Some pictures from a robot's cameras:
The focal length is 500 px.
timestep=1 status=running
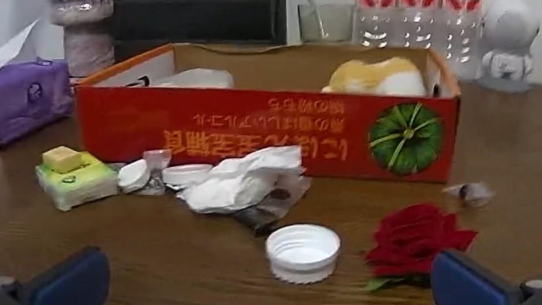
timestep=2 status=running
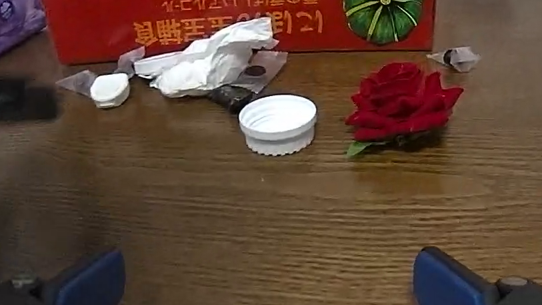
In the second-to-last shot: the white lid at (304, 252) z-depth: 27 cm
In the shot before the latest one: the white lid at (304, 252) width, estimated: 4 cm
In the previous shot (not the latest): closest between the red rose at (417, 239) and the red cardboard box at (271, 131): The red rose
